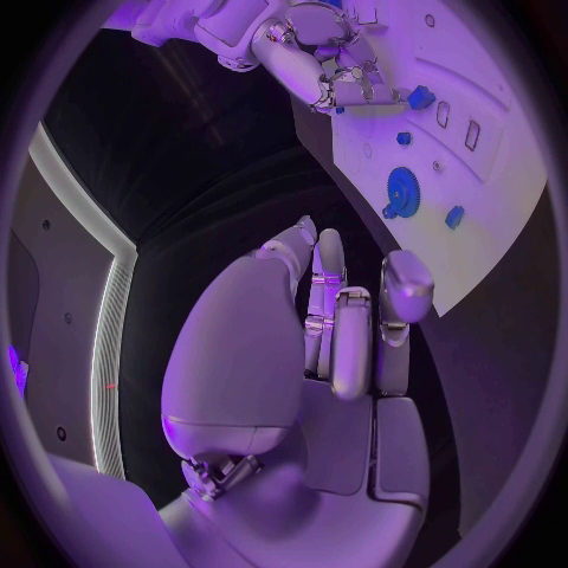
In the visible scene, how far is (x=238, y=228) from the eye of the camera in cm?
79.5

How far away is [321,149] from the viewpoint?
425 millimetres

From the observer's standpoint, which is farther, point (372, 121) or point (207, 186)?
point (207, 186)

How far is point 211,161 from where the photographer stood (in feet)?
3.187

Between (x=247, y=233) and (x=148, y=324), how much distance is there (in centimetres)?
78.0

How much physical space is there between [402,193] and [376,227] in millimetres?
141

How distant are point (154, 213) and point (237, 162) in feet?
2.675

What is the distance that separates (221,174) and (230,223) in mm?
491

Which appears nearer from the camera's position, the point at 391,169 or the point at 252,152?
the point at 391,169

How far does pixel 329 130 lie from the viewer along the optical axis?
0.323 meters

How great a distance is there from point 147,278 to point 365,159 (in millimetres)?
1380

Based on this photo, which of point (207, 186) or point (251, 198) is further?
point (207, 186)

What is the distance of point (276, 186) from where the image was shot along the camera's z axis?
0.843 meters

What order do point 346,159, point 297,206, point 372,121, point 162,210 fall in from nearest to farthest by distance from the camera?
point 372,121 → point 346,159 → point 297,206 → point 162,210

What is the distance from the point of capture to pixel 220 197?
3.220 feet

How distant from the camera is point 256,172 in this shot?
967mm

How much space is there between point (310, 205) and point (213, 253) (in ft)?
1.728

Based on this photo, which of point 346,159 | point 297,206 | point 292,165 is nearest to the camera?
point 346,159

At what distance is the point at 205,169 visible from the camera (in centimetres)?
99.7

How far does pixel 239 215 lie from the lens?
83.4 centimetres

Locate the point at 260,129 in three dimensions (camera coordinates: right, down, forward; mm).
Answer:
(-168, -838, 894)

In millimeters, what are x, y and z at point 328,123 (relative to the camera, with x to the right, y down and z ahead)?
(104, -314, 311)

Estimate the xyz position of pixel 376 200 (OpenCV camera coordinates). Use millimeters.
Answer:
(179, -131, 270)
